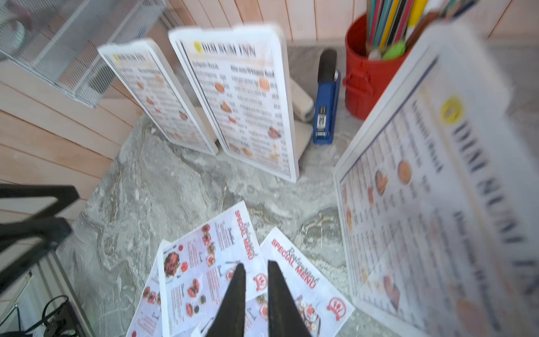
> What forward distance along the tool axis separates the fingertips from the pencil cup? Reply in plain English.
The axial distance from the jaws to the pencil cup is 20.1 centimeters.
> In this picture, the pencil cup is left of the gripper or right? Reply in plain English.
From the hand's current position, the pencil cup is to the right.
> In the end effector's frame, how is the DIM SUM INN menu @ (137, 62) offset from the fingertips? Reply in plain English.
The TCP reaches the DIM SUM INN menu @ (137, 62) after a tool-frame translation of 19.4 centimeters to the left, 9.2 centimeters up and 26.9 centimeters forward.
